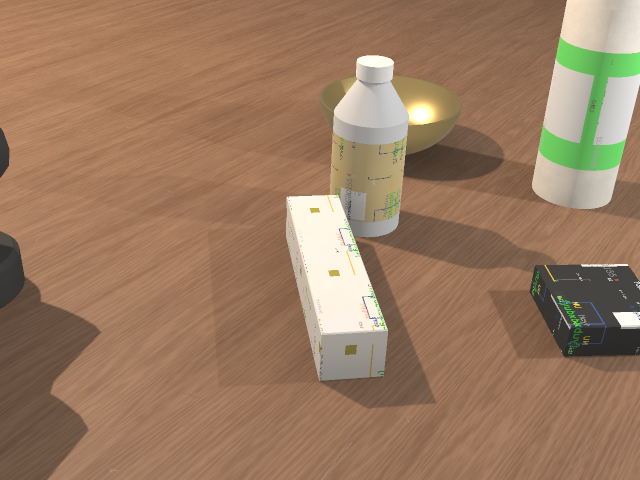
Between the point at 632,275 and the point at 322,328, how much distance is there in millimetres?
256

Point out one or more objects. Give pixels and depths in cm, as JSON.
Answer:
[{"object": "box", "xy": [590, 307], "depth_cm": 58.2}]

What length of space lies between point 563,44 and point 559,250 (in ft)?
0.599

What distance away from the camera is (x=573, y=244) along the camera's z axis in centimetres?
71.0

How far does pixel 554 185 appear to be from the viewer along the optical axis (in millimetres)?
768

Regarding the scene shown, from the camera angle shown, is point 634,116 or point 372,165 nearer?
point 372,165

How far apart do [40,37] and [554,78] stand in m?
0.747

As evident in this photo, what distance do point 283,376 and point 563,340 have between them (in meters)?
0.199

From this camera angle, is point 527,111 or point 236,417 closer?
point 236,417

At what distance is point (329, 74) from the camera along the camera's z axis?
3.495ft

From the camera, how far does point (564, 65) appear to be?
0.722m

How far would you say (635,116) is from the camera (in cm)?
97.8

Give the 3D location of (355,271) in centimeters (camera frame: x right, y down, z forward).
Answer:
(2.6, 2.3, 58.7)

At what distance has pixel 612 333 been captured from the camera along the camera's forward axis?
1.860ft

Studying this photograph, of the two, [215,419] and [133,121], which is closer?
[215,419]

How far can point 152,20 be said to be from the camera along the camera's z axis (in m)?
1.246

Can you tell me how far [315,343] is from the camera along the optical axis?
0.551m

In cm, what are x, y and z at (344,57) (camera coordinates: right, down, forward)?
(3.4, -25.2, 112.8)
